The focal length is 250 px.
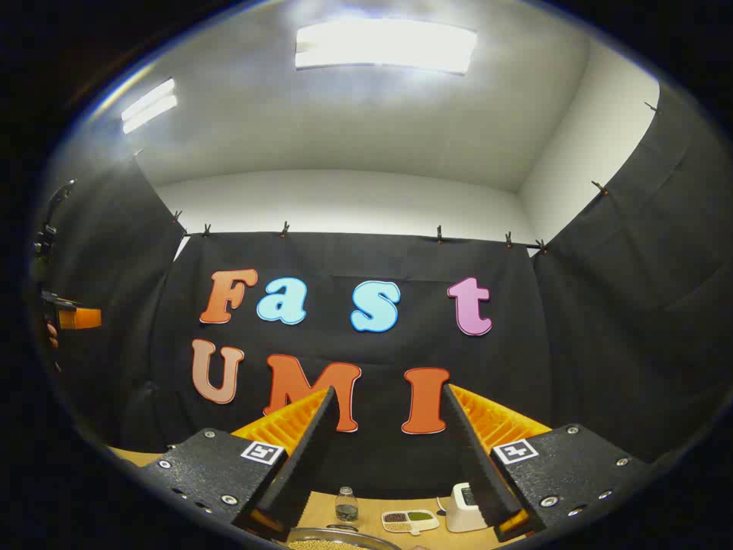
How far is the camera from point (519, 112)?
3.478ft

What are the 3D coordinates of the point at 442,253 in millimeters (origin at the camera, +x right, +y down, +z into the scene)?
(252, -81, 782)

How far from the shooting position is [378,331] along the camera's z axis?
65.7 centimetres

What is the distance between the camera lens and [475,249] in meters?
0.785

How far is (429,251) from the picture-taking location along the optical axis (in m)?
0.789

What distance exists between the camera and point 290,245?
0.845 metres

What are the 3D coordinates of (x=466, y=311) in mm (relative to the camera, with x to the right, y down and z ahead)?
(290, 120, 663)

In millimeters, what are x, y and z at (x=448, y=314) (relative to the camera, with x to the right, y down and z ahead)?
(235, 128, 664)

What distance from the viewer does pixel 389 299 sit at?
0.702m

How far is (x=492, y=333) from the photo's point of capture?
63.3 centimetres

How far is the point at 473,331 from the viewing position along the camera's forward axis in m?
0.632

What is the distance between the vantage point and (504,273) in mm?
732
